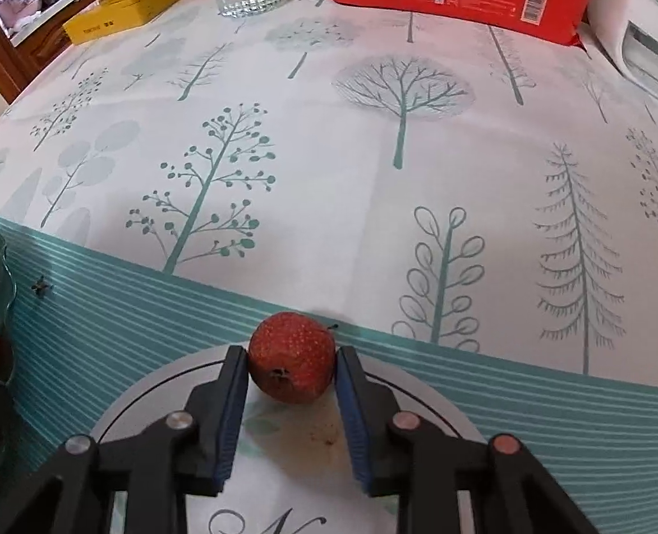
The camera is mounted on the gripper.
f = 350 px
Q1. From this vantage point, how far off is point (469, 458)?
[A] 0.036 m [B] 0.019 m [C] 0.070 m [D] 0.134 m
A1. [C] 0.070 m

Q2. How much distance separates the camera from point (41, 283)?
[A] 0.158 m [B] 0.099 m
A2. [A] 0.158 m

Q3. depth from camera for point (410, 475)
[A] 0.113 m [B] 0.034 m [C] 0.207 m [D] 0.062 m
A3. [D] 0.062 m

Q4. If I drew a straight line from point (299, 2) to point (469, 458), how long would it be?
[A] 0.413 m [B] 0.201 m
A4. [A] 0.413 m

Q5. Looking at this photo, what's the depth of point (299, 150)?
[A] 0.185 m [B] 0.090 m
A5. [A] 0.185 m

